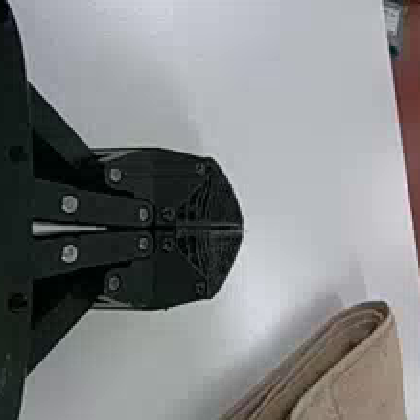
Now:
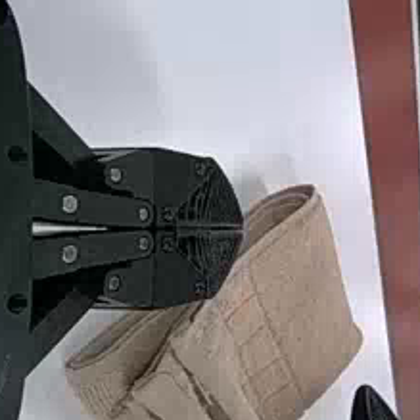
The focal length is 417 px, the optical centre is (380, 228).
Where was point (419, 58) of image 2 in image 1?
out of view
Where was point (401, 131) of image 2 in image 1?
out of view
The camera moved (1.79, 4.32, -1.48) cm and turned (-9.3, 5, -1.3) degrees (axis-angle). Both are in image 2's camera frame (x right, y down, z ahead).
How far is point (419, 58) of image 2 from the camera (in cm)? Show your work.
Same point in image 1: out of view, so can't triangulate
Depth by eye ≈ 300.6 cm
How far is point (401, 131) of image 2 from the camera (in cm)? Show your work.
Same point in image 1: out of view, so can't triangulate
Depth by eye ≈ 288.3 cm
